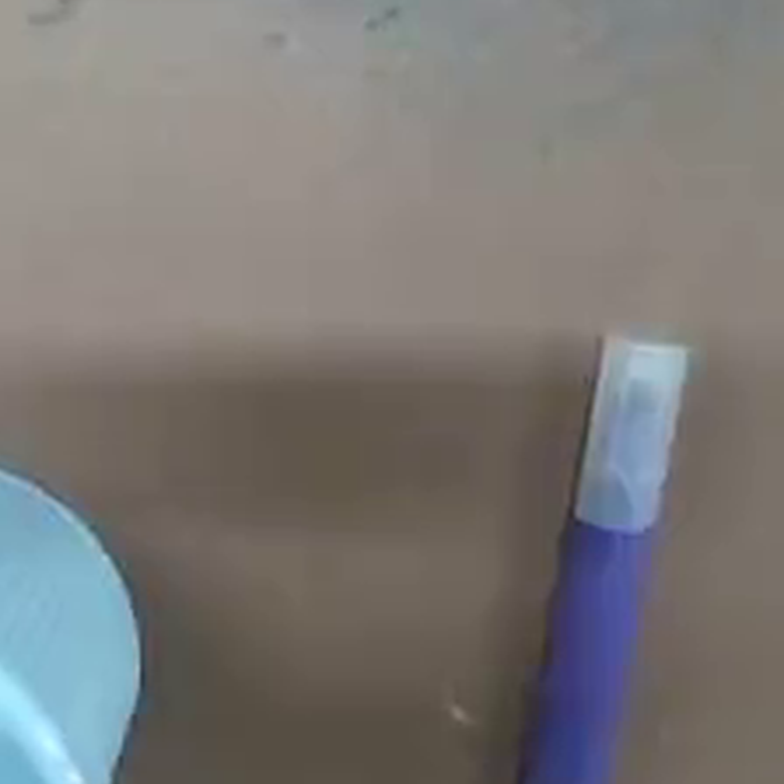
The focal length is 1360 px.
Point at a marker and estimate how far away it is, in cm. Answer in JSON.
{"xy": [589, 656], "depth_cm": 26.1}
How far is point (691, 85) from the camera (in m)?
0.247
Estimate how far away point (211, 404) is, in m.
0.260
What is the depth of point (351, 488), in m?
0.263
